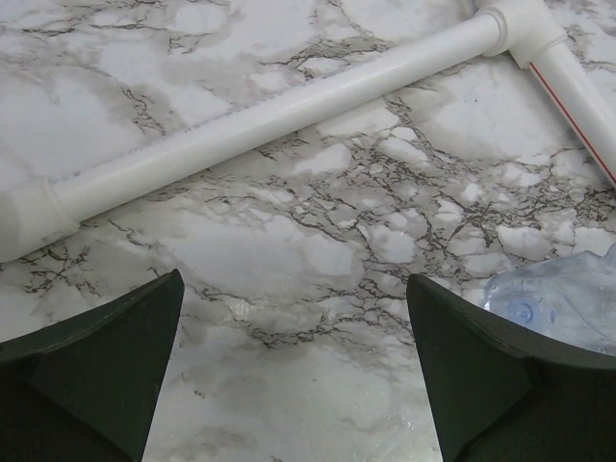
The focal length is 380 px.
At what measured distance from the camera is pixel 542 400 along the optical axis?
2.51 inches

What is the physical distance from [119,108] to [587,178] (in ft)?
1.083

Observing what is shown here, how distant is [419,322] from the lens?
0.135m

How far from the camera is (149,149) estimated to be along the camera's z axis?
0.207 metres

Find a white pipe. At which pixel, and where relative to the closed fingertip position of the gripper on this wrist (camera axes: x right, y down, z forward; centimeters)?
[269,126], offset (-1.8, -8.4, 7.6)

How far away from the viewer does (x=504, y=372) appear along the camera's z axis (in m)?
0.076

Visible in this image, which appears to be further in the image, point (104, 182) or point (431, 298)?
point (104, 182)

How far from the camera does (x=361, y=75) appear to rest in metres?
0.238

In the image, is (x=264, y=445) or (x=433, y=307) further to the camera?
(x=264, y=445)

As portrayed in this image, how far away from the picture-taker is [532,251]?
0.254 meters

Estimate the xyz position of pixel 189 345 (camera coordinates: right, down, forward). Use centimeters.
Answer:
(-6.8, 6.1, 20.9)

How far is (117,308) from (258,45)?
0.724ft

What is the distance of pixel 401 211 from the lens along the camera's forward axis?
0.248 meters

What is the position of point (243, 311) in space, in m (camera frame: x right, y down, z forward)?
(-0.039, 0.044, 0.218)

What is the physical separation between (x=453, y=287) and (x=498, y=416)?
0.554 ft

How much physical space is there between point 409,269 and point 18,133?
25.2 centimetres

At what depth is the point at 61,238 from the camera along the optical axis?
0.208 metres

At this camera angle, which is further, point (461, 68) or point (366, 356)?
point (461, 68)
